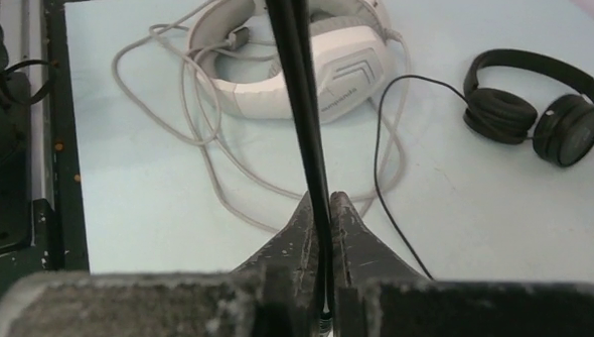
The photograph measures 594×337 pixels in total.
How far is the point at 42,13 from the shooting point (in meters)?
0.524

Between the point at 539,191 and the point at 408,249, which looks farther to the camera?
the point at 539,191

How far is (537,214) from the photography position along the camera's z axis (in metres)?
0.384

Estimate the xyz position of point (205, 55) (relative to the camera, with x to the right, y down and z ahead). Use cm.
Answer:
(-8.9, -11.1, 43.0)

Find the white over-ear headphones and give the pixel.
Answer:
(320, 59)

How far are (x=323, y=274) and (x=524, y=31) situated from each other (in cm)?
60.1

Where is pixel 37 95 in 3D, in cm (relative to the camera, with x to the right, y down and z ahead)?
(-23.7, -6.7, 41.1)

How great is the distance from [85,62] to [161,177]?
0.600ft

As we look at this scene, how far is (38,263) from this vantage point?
329 mm

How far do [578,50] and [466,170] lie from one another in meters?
0.302

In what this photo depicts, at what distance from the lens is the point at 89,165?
0.389 metres

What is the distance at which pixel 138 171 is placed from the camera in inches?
15.31

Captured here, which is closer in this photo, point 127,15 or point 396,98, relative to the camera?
point 396,98

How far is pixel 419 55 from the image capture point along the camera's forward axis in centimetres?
51.8

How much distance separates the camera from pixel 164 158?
15.70 inches

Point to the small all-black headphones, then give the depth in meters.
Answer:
(568,131), 0.378 meters

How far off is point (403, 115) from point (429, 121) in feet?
0.093

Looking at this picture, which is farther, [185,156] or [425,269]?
[185,156]

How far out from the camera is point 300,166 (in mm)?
401
